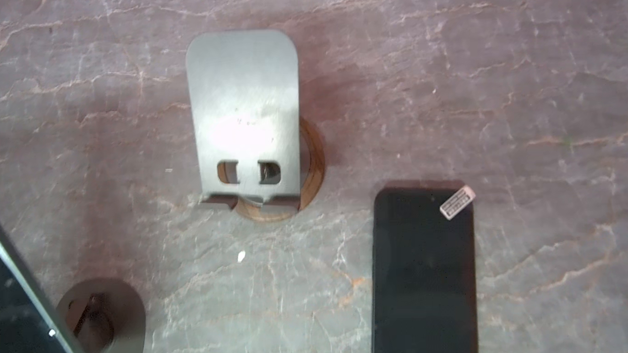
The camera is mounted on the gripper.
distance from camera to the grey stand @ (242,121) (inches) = 7.7
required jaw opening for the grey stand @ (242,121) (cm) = 6.8
